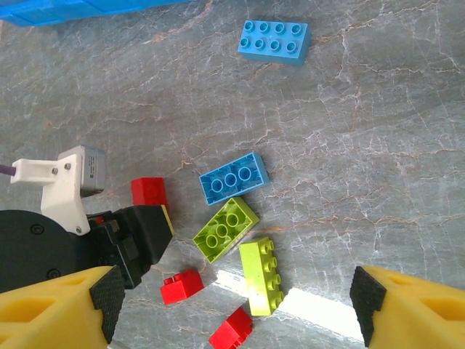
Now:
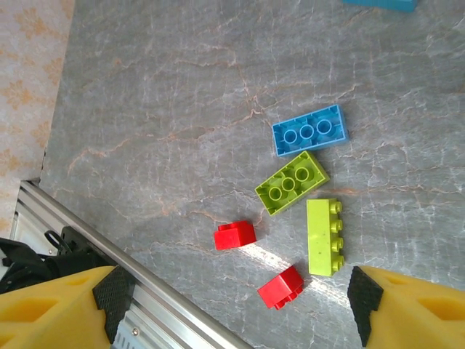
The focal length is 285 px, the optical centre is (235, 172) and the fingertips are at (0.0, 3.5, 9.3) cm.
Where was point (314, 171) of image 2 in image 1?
[243, 216]
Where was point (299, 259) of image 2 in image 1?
[245, 300]
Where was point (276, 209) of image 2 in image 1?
[215, 255]
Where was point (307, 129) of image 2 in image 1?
[231, 177]
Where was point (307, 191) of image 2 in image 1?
[241, 234]
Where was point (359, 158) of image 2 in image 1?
[281, 197]
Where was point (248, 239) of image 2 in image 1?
[195, 288]
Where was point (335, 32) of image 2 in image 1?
[244, 84]
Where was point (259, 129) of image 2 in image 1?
[190, 178]
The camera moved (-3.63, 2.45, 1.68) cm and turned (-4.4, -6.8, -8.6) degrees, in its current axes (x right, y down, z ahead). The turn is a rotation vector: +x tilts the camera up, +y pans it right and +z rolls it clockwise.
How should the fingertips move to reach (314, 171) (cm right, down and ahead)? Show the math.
In image 1: (243, 216)
Lens distortion: small
With the camera's turn undone = (243, 216) rotated by (4.4, 6.8, 8.6) degrees = (272, 197)
Parallax in x = 272 - 314 = -42 px
Pixels from centre = 272 - 235 = 37 px
Depth = (focal length × move right - pixels from centre × move ahead) / parallax = (285 × (-3.63) - 37 × 1.68) / (-42) = (-1034.55 - 62.16) / (-42) = -1096.71 / (-42) = 26.1 cm
Right of the camera = (x - centre x) × depth / focal length = (314 - 235) × 26.1 / 285 = 7.2 cm
Down from the camera = (y - centre y) × depth / focal length = (171 - 172) × 26.1 / 285 = -0.1 cm
Offset = (right, down, depth) - fingertips = (7.2, -0.1, 26.1) - (0.0, 3.5, 9.3) = (7.2, -3.6, 16.8) cm
Is that point where the fingertips would close? no
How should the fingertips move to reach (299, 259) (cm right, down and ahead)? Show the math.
In image 1: (245, 300)
Lens distortion: small
With the camera's turn undone = (245, 300) rotated by (4.4, 6.8, 8.6) degrees = (261, 278)
Parallax in x = 261 - 299 = -38 px
Pixels from centre = 261 - 235 = 26 px
Depth = (focal length × move right - pixels from centre × move ahead) / parallax = (285 × (-3.63) - 26 × 1.68) / (-38) = (-1034.55 - 43.68) / (-38) = -1078.23 / (-38) = 28.4 cm
Right of the camera = (x - centre x) × depth / focal length = (299 - 235) × 28.4 / 285 = 6.4 cm
Down from the camera = (y - centre y) × depth / focal length = (259 - 172) × 28.4 / 285 = 8.7 cm
Offset = (right, down, depth) - fingertips = (6.4, 8.7, 28.4) - (0.0, 3.5, 9.3) = (6.4, 5.2, 19.1) cm
Is that point where the fingertips would close? no
